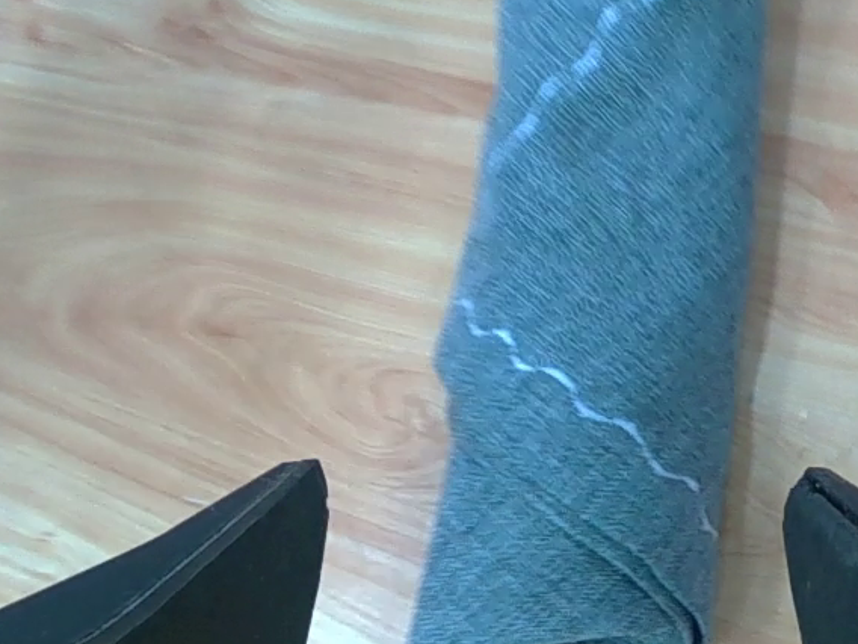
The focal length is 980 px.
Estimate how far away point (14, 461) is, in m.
0.329
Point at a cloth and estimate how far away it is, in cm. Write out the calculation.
Location: (588, 345)
Edges: (458, 269), (744, 299)
Size in pixels = sqrt((744 - 458)^2 + (299 - 269)^2) = 288 px
Actual size ≈ 7.5 cm
Distance from the camera = focal length * actual size / size in pixels = 980 * 7.5 / 288 = 25.5 cm
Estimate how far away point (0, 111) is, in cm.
35.9
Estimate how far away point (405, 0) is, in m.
0.320
